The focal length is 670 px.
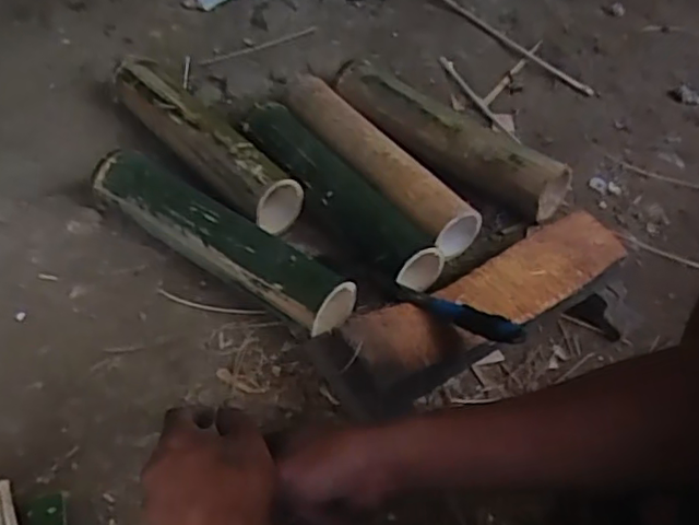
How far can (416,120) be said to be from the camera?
1.22 m

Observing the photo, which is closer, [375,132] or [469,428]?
[469,428]

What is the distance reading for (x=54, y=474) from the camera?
0.80 m

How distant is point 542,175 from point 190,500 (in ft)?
2.81

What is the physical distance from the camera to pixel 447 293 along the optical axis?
87.5cm

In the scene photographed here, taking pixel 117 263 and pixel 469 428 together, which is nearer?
pixel 469 428

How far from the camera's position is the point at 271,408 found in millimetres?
881

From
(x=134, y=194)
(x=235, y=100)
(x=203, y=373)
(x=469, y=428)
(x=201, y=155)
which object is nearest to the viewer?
(x=469, y=428)

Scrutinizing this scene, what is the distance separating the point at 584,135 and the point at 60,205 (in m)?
1.03

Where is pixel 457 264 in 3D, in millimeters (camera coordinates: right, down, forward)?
(180, 3, 1107)

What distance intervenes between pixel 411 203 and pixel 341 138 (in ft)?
0.65

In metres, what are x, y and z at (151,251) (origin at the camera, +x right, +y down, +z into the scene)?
(-0.318, -0.018, 1.088)

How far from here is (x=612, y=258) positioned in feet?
3.13

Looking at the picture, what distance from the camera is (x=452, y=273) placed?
3.619 ft

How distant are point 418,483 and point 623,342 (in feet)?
2.16

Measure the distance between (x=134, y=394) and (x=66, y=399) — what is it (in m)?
0.09

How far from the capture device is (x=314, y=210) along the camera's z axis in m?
1.10

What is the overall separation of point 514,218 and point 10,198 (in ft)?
2.79

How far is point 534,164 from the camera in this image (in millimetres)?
1082

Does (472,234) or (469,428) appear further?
(472,234)

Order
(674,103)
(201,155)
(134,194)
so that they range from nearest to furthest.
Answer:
(134,194) → (201,155) → (674,103)

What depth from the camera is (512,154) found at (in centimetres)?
113.9

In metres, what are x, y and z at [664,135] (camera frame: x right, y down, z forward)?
(0.698, -0.282, 1.448)
